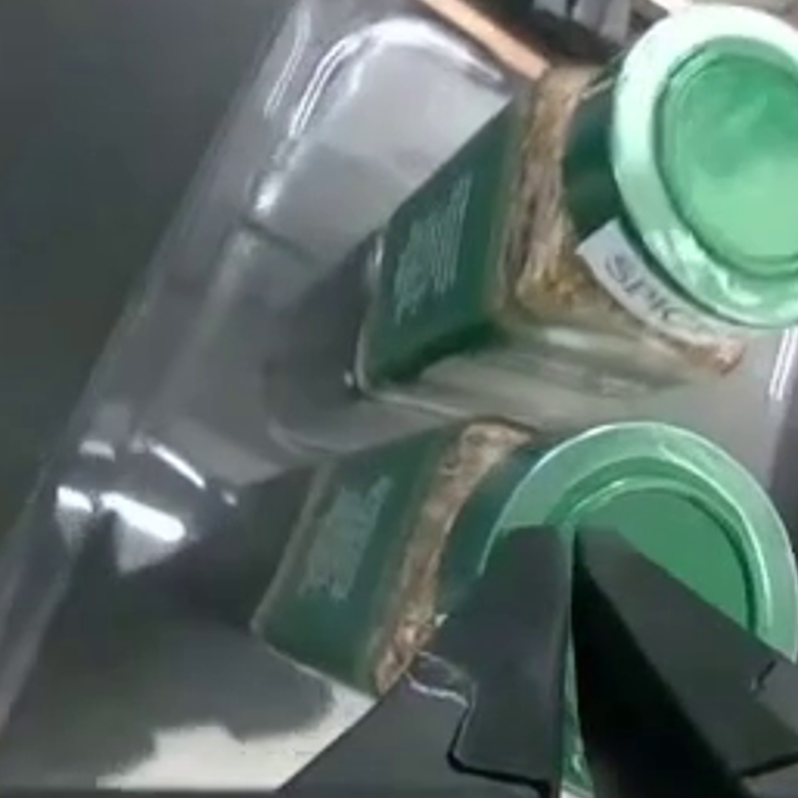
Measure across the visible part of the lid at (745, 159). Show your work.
Physical size ≈ 4.4 cm
Edge pixels: (745, 10), (745, 324)
Size in pixels = 324 - 10 = 314 px
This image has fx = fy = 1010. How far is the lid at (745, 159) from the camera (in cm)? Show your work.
Depth = focal length × physical size / size in pixels = 1010 × 4.4 / 314 = 14.2 cm
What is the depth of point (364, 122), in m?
0.233
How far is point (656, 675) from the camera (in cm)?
7.3
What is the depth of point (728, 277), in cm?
13.1
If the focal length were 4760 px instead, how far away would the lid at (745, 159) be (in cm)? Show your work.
Depth = focal length × physical size / size in pixels = 4760 × 4.4 / 314 = 66.7 cm
